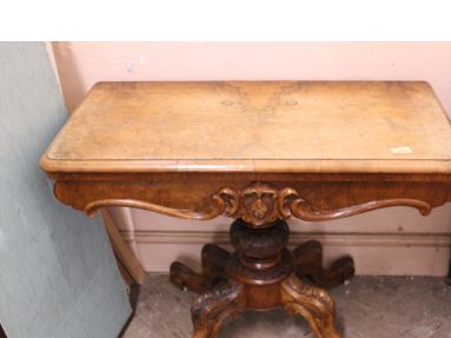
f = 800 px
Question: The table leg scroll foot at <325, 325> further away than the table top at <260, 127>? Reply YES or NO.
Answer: YES.

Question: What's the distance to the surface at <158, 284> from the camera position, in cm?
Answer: 235.3

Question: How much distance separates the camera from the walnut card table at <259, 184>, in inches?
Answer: 65.1

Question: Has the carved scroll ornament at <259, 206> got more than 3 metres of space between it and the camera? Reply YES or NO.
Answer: NO.

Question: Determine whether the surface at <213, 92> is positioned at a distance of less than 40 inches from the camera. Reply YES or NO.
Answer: NO.

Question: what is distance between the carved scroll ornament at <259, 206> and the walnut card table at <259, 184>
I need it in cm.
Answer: 5.1

